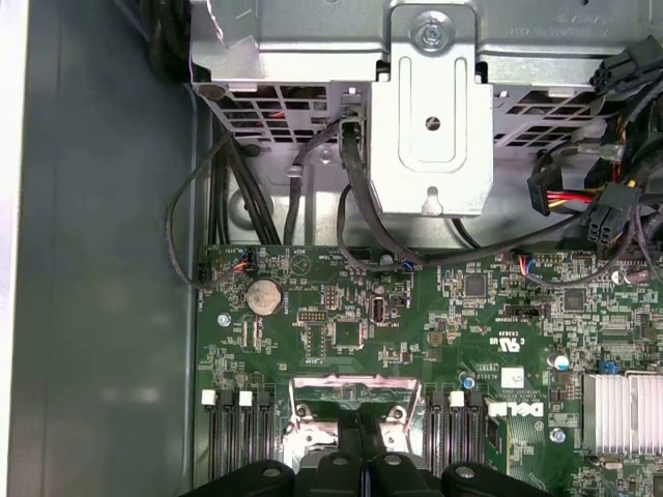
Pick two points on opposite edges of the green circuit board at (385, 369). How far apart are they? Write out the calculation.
Physical size ≈ 22.5 cm
Edge pixels: (196, 363), (582, 376)
Apparent size = √((582 − 196)² + (376 − 363)²) = 386 px
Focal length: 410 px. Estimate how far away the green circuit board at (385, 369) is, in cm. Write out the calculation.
Depth = focal length × physical size / apparent size = 410 × 22.5 / 386 = 23.9 cm
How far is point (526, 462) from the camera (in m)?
0.235
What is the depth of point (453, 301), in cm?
23.9
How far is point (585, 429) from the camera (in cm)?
23.2
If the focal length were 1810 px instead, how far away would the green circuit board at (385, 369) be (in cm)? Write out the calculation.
Depth = focal length × physical size / apparent size = 1810 × 22.5 / 386 = 105.5 cm
